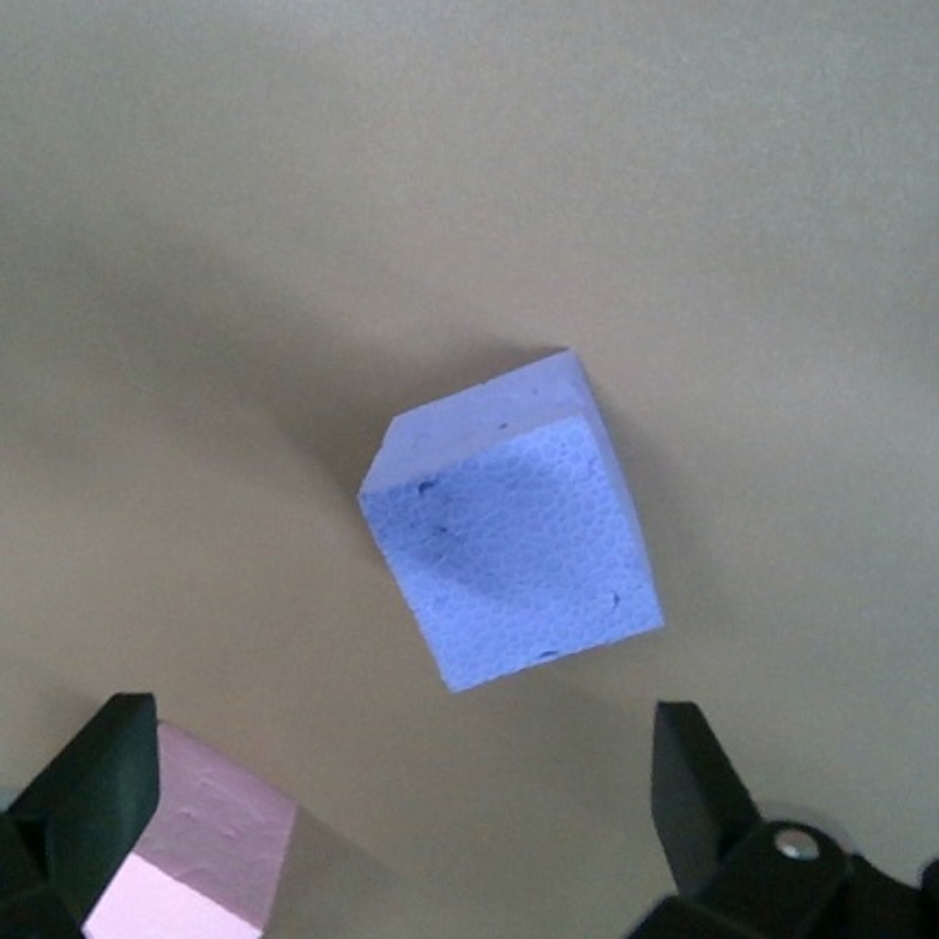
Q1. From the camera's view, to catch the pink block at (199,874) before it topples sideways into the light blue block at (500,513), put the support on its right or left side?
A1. right

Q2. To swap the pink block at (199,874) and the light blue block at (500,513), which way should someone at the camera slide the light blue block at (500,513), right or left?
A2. left

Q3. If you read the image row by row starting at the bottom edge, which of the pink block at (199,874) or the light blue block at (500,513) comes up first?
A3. the pink block

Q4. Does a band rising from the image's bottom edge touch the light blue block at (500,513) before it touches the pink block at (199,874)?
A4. no

